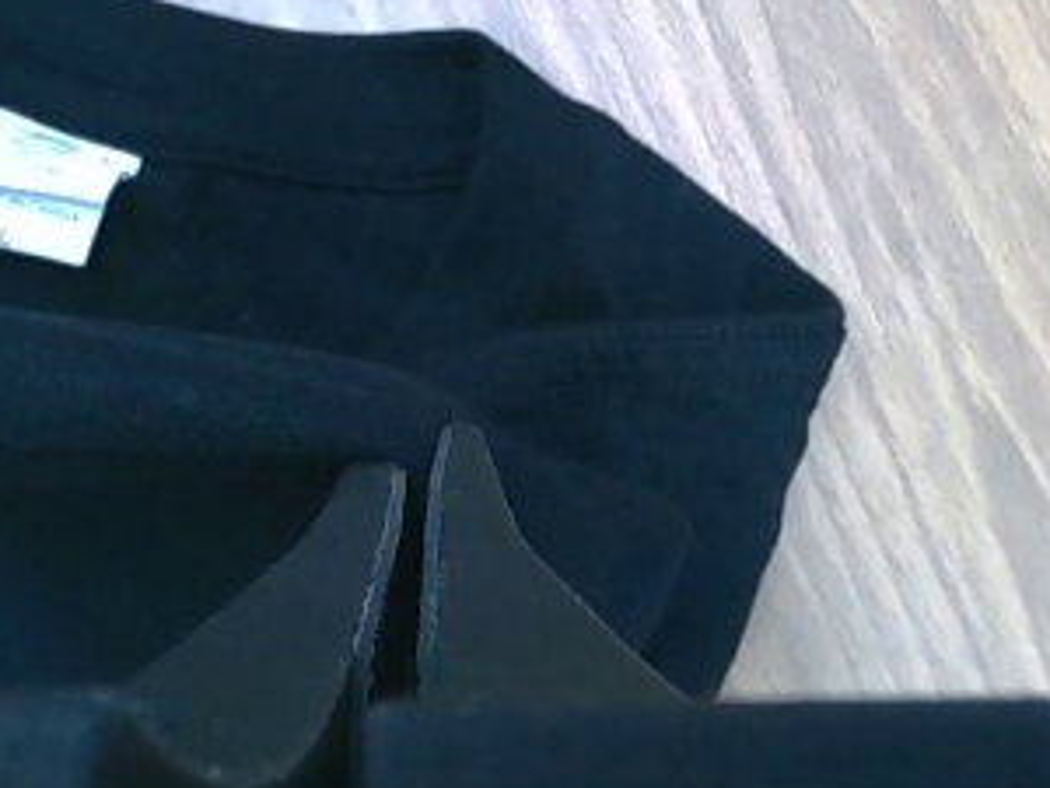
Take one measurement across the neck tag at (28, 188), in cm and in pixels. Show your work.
Real span ≈ 2.3 cm
Opposite edges: (8, 249), (49, 126)
Span in pixels = √((49 - 8)² + (249 - 126)²) = 130 px
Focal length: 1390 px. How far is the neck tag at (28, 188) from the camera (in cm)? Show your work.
Distance = focal length × real span / span in pixels = 1390 × 2.3 / 130 = 24.6 cm
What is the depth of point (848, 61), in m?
0.247
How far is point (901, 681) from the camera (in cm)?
22.8
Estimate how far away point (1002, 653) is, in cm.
22.8
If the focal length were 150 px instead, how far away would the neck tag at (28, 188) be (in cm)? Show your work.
Distance = focal length × real span / span in pixels = 150 × 2.3 / 130 = 2.7 cm
